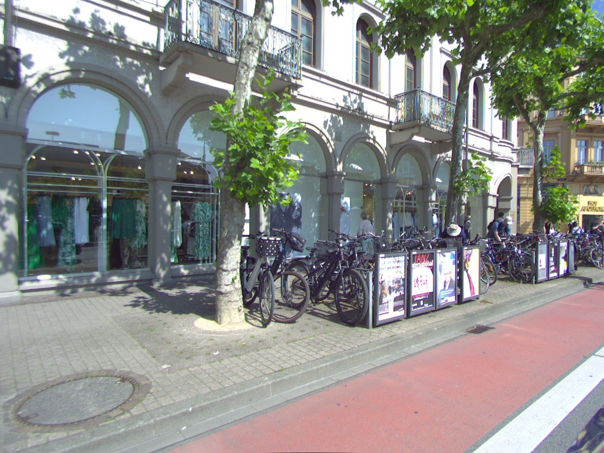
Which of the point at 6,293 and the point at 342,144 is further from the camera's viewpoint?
the point at 342,144

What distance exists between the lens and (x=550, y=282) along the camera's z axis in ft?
28.9

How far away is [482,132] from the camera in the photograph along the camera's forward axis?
1644cm

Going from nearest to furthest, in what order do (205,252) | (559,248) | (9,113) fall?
(9,113) < (559,248) < (205,252)

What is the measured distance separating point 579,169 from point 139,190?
36.8 metres

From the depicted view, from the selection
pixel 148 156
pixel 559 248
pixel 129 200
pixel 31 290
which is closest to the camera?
pixel 31 290

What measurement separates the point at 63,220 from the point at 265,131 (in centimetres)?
511

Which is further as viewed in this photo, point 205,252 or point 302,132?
point 205,252

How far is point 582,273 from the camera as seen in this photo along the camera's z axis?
10.3m

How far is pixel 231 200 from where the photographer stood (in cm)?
519

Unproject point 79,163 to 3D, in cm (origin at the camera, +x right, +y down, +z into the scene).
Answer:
(-707, -193, 1213)

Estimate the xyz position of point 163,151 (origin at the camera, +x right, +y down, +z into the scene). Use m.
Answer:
(-2.79, -1.45, 7.62)

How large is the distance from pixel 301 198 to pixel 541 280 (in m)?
6.66

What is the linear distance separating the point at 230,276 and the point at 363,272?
1977 mm

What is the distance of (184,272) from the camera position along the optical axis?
8.19 metres

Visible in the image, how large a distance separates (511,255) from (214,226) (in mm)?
7428

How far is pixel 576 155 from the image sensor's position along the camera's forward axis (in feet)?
106

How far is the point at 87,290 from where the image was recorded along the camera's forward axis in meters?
7.12

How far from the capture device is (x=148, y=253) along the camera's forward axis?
8002 millimetres

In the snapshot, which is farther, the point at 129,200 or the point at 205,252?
the point at 205,252

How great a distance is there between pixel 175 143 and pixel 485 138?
13897mm

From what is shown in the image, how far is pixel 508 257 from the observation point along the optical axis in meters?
10.3

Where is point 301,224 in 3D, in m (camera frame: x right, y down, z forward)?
(-0.02, -0.08, 11.46)
